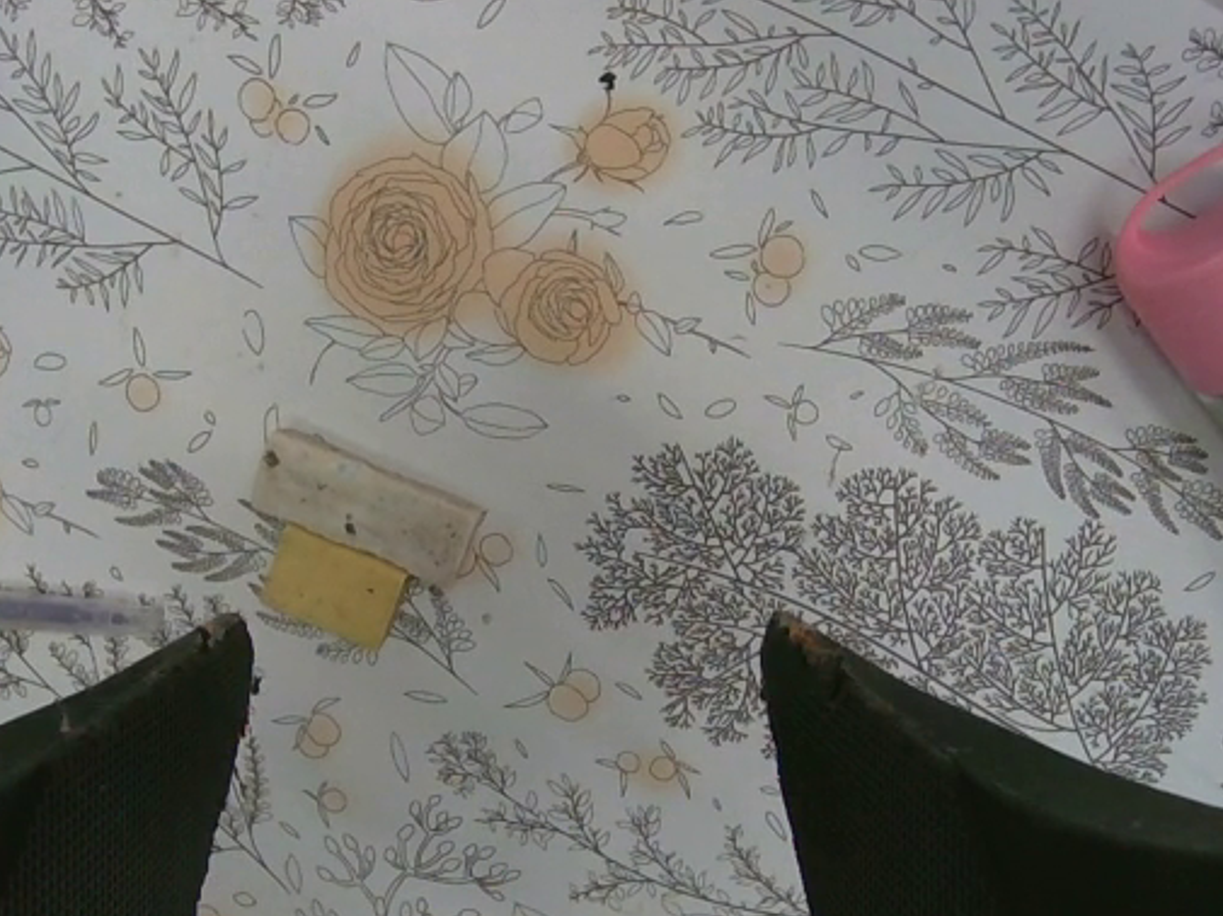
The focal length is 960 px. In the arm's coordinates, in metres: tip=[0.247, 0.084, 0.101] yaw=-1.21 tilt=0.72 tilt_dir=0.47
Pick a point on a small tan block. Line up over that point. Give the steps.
Small tan block: pixel (357, 536)
Going straight down, the gripper lands at: (542, 534)
Offset right in the picture ≈ -0.044 m
Offset up in the picture ≈ 0.000 m
Picture right, in the arm's axes = (cos(yaw), sin(yaw)) = (cos(-1.21), sin(-1.21)) = (0.353, -0.936)
Picture up, in the arm's axes = (-sin(yaw), cos(yaw)) = (0.936, 0.353)
Move = offset right × picture right + offset up × picture up = -0.044 × (0.353, -0.936) + 0.000 × (0.936, 0.353) = (-0.016, 0.041) m
New position = tip + move = (0.247, 0.084) + (-0.016, 0.041) = (0.231, 0.125) m
Length of the move = √((-0.016)² + 0.041²) = 0.044 m
Lined up already (within 0.02 m)? 0.044 ≥ 0.02, so no
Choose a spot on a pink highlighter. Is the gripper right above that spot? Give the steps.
Pink highlighter: pixel (1214, 260)
Going straight down, the gripper lands at: (542, 534)
Offset right in the picture ≈ 0.130 m
Offset up in the picture ≈ 0.062 m
Picture right, in the arm's axes = (cos(yaw), sin(yaw)) = (cos(-1.21), sin(-1.21)) = (0.353, -0.936)
Picture up, in the arm's axes = (-sin(yaw), cos(yaw)) = (0.936, 0.353)
Move = offset right × picture right + offset up × picture up = 0.130 × (0.353, -0.936) + 0.062 × (0.936, 0.353) = (0.104, -0.100) m
New position = tip + move = (0.247, 0.084) + (0.104, -0.100) = (0.351, -0.016) m
Length of the move = √(0.104² + (-0.100)²) = 0.144 m
Lined up (within 0.02 m)? 0.144 ≥ 0.02, so no
